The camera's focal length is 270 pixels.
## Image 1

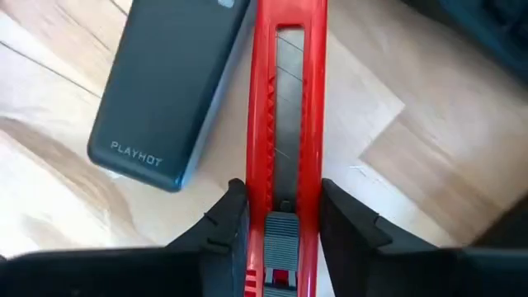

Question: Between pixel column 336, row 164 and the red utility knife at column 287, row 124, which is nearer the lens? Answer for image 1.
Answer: That's the red utility knife at column 287, row 124.

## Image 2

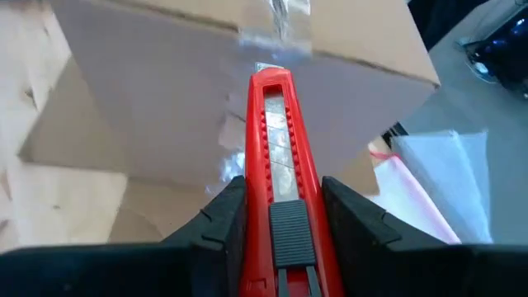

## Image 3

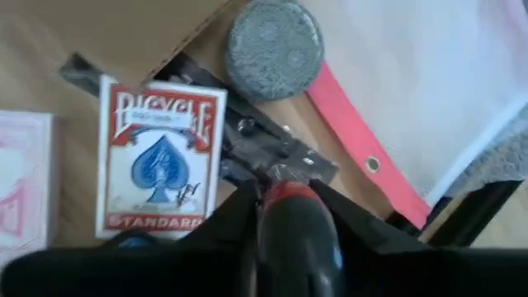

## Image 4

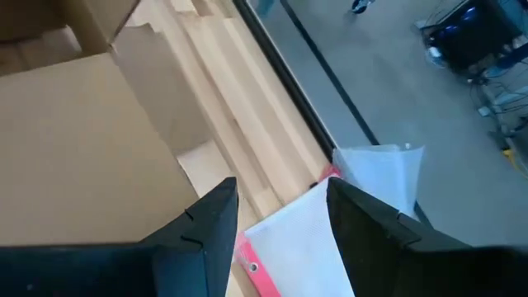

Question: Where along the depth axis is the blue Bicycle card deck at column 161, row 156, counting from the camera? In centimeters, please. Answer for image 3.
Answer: Roughly 15.6 cm.

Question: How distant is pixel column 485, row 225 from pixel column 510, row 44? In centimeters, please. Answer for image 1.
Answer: I'd say 8.7 cm.

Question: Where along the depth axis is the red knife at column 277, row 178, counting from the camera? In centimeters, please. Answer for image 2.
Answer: 10.2 cm.

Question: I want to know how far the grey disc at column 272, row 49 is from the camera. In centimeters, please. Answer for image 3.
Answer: Estimated at 16.1 cm.

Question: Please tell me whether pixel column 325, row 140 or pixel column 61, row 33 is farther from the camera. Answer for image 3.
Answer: Pixel column 325, row 140 is deeper.

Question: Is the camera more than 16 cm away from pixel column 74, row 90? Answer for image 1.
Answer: no

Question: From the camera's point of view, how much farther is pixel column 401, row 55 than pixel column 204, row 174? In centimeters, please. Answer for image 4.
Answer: 191.6 cm, approximately.

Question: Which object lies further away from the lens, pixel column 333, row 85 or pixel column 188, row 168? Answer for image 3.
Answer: Pixel column 333, row 85 lies farther out.

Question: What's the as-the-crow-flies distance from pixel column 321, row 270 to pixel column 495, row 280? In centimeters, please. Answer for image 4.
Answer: It's about 44.5 cm.

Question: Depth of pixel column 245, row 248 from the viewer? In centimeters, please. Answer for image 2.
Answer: Approximately 8.5 cm.

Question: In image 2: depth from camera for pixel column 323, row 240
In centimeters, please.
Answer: Estimated at 8.5 cm.

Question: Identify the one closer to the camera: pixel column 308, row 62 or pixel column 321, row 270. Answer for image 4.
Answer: Going with pixel column 321, row 270.

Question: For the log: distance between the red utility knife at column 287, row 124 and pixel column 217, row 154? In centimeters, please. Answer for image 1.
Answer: About 3.9 cm.

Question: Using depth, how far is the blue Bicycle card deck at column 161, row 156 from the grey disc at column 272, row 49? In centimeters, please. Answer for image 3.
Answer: 9.2 cm

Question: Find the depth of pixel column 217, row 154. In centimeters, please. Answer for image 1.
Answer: It's 12.6 cm away.

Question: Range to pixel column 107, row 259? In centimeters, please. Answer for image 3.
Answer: Approximately 3.5 cm.

